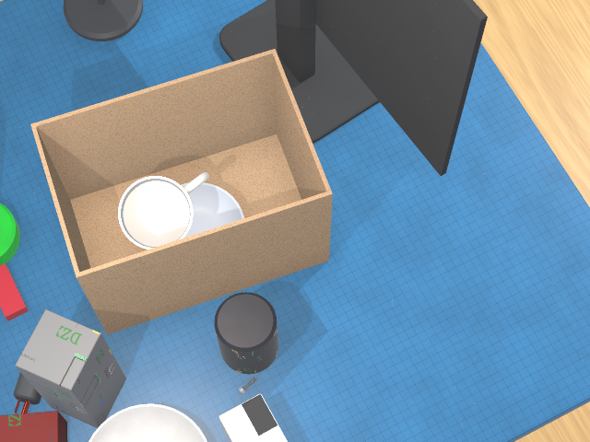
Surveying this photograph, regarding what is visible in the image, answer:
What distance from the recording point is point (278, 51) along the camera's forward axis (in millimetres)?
1632

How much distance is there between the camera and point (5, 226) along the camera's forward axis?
1528 millimetres

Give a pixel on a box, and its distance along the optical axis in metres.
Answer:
(72, 368), 1.286 metres

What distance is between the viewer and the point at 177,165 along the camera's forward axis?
159.3cm

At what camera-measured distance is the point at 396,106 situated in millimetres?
1432

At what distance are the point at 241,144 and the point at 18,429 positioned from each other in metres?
0.476

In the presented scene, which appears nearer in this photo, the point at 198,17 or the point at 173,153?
the point at 173,153

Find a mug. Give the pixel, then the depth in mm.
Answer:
(157, 210), 1517 mm

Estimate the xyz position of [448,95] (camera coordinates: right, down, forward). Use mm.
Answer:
(165, -135, 1275)

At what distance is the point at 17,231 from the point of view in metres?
1.538

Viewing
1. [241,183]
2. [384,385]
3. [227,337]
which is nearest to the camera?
[227,337]

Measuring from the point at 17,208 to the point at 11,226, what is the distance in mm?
54

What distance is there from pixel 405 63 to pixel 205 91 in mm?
257

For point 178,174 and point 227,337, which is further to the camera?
point 178,174

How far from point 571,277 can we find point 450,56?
0.446m

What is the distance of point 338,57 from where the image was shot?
5.400 ft

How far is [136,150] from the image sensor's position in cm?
151.5

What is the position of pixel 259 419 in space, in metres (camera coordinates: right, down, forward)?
(-0.042, 0.234, 1.400)

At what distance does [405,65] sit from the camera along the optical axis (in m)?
1.335
